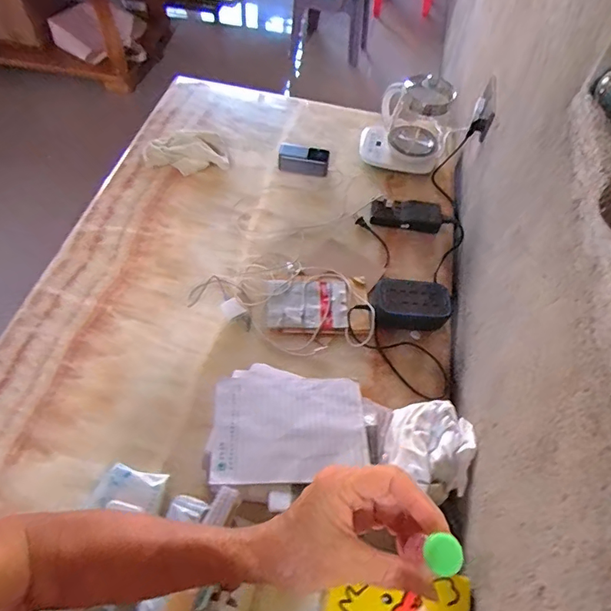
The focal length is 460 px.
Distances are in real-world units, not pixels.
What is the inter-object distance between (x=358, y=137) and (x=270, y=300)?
1.950 feet

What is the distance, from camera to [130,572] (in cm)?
31.7

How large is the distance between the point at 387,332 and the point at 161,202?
62.8 cm

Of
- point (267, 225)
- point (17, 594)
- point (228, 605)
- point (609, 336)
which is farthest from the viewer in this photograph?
point (267, 225)

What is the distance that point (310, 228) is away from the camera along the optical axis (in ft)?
3.55

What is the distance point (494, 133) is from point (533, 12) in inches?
9.71

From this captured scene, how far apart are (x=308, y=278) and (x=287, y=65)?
2090 millimetres

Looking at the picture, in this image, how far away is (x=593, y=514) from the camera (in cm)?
42.3

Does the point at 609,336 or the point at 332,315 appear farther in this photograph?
the point at 332,315

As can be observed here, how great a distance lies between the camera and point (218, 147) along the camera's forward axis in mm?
1187

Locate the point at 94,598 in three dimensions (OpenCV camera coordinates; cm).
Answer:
(-14.9, 20.8, 32.6)

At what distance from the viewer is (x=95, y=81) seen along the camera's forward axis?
2.05 meters

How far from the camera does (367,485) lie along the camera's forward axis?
0.29m

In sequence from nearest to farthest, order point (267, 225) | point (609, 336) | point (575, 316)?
1. point (609, 336)
2. point (575, 316)
3. point (267, 225)

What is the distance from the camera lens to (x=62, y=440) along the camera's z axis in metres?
0.81

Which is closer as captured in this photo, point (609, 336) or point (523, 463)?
point (609, 336)

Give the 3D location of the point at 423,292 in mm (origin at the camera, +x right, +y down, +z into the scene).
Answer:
(236, -26, 920)

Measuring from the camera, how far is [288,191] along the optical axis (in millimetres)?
1153

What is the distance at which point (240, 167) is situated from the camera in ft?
3.83

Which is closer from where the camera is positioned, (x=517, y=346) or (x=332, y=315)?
(x=517, y=346)

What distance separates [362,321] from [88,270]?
0.59 metres

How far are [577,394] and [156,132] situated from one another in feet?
3.89

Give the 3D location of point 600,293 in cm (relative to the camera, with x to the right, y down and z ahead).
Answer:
(30.7, -1.3, 48.0)
